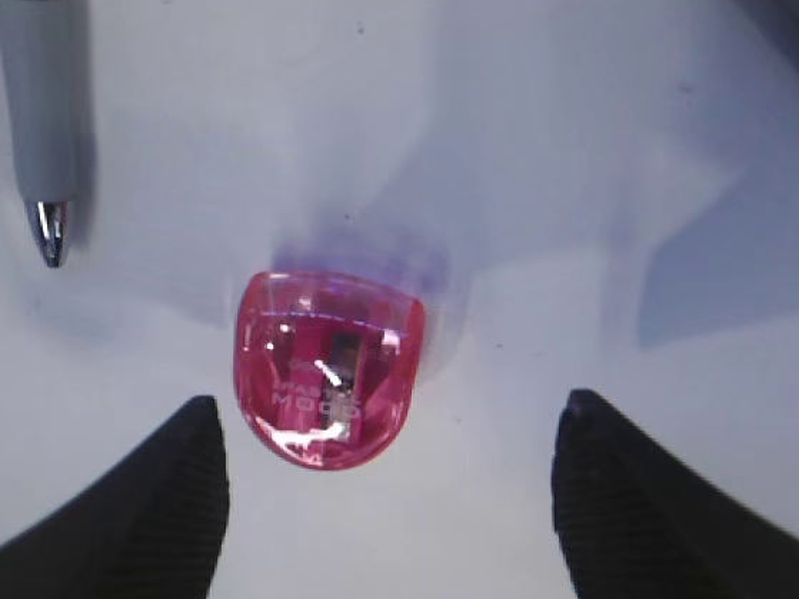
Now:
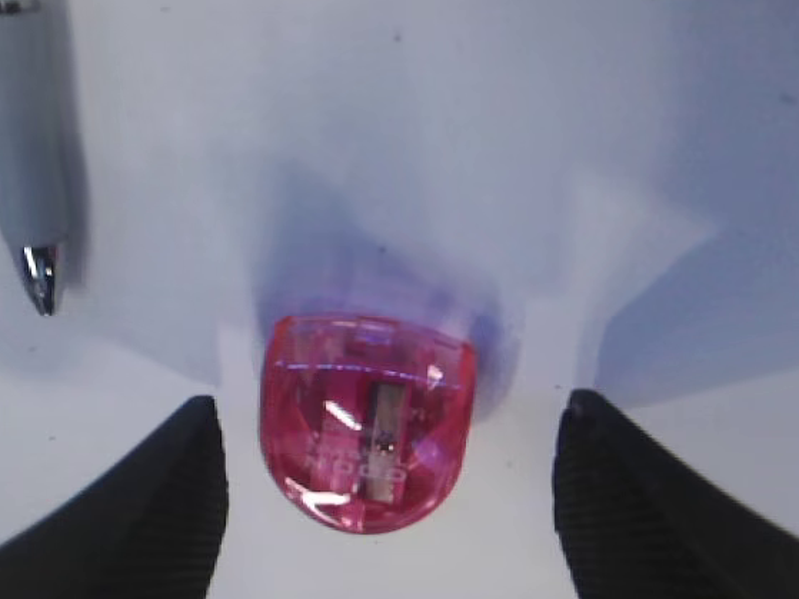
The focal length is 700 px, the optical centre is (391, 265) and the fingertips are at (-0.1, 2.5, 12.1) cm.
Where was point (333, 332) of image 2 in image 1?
[301, 285]
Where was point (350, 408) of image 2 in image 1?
[314, 351]
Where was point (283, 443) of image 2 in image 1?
[254, 383]
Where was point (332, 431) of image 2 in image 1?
[296, 369]
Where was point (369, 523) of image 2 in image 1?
[328, 460]
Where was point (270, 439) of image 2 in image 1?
[243, 379]
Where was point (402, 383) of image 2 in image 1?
[360, 331]
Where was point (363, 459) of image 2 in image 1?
[323, 396]
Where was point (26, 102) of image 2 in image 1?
[48, 75]
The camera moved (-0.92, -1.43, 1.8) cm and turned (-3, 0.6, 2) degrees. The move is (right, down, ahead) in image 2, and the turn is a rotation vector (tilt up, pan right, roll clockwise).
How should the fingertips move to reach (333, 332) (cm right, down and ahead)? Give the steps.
In image 1: (301, 285)
Lens distortion: small
Without the rotation = (301, 285) rotated by (3, -0.6, -2) degrees = (294, 252)
Parallax in y = 252 − 332 = -80 px
Pixels from centre = 252 − 265 = -13 px
Depth = (focal length × move down − pixels from centre × move ahead) / parallax = (700 × (-1.43) − (-13) × 1.8) / (-80) = (-1001 − (-23.4)) / (-80) = -977.6 / (-80) = 12.2 cm
Right of the camera = (x − centre x) × depth / focal length = (333 − 391) × 12.2 / 700 = -1.0 cm
Down from the camera = (y − centre y) × depth / focal length = (332 − 265) × 12.2 / 700 = 1.2 cm
From the fingertips = (right, down, depth) − fingertips = (-1.0, 1.2, 12.2) − (-0.1, 2.5, 12.1) = (-0.9, -1.3, 0.1) cm
Would the fingertips close on that exact spot? maybe
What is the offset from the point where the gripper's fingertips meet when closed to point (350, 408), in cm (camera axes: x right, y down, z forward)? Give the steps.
In image 1: (314, 351)
Lens distortion: small
Without the rotation = (314, 351) rotated by (3, -0.6, -2) degrees = (309, 317)
Parallax in y = 317 − 408 = -91 px
Pixels from centre = 317 − 265 = 52 px
Depth = (focal length × move down − pixels from centre × move ahead) / parallax = (700 × (-1.43) − 52 × 1.8) / (-91) = (-1001 − 93.6) / (-91) = -1094.6 / (-91) = 12.0 cm
Right of the camera = (x − centre x) × depth / focal length = (350 − 391) × 12.0 / 700 = -0.7 cm
Down from the camera = (y − centre y) × depth / focal length = (408 − 265) × 12.0 / 700 = 2.5 cm
From the fingertips = (right, down, depth) − fingertips = (-0.7, 2.5, 12.0) − (-0.1, 2.5, 12.1) = (-0.6, 0.0, -0.1) cm
Would the fingertips close on that exact spot? yes
